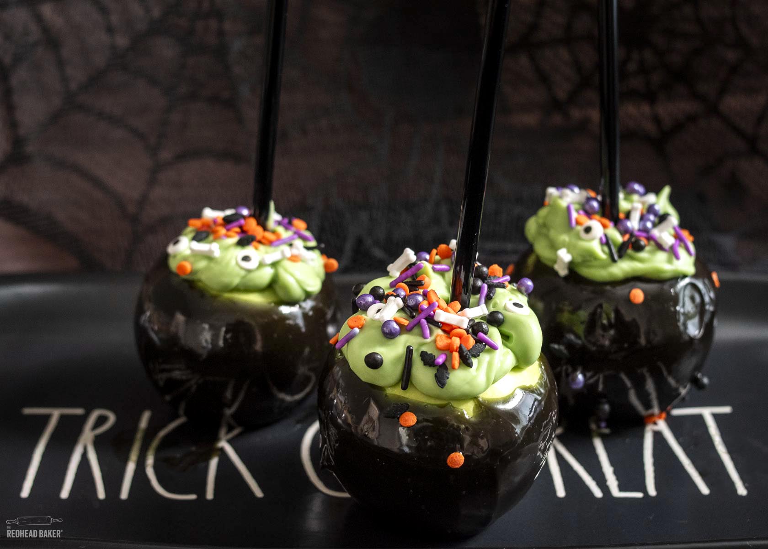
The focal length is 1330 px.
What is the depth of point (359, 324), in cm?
44.2
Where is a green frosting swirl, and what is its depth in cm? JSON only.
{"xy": [464, 378], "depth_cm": 42.7}
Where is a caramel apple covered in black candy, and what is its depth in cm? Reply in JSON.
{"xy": [439, 397], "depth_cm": 43.1}
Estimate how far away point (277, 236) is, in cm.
51.8
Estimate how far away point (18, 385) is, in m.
0.572
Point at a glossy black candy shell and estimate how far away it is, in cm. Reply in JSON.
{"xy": [426, 450], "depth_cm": 43.2}
